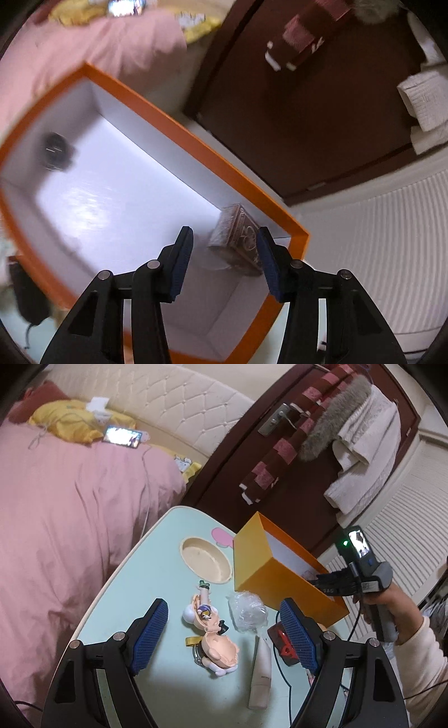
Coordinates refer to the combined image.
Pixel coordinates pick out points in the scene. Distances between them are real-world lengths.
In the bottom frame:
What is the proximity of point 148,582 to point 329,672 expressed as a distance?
0.482 ft

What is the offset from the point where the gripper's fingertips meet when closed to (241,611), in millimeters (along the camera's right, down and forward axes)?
(18, 22, 35)

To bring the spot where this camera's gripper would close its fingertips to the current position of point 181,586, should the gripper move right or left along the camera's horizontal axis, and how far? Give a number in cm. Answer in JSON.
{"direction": "left", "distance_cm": 4.1}

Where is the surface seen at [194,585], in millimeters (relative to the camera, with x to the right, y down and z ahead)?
(-31, 33, 176)

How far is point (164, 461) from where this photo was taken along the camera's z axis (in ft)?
1.707

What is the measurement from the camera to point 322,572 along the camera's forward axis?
344mm

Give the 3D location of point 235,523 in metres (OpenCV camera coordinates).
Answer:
(0.056, -0.154, 0.849)

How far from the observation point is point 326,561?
86.3cm

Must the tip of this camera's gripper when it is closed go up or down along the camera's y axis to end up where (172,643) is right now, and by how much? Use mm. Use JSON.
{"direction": "down", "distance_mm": 34}

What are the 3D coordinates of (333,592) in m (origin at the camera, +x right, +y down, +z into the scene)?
(0.163, 0.058, 0.215)

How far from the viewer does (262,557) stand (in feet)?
0.640

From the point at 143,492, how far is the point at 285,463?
538 millimetres

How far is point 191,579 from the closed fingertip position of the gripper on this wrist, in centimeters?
6.0

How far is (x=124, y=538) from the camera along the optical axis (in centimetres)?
29.1

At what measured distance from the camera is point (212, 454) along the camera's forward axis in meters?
0.652

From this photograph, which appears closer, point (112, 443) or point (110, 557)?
point (110, 557)

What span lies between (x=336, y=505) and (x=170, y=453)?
0.800 meters

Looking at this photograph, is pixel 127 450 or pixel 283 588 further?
pixel 127 450

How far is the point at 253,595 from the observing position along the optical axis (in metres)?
0.180

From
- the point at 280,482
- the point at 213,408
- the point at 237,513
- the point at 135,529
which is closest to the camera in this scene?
the point at 135,529

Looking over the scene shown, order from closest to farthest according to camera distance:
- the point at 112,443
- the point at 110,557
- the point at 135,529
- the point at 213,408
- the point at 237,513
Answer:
the point at 110,557, the point at 135,529, the point at 112,443, the point at 213,408, the point at 237,513

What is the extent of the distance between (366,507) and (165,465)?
101.1 cm

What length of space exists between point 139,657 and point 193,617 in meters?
0.062

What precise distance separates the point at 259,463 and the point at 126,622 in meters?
0.729

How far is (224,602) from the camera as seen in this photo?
0.187 meters

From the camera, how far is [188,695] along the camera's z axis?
0.294 feet
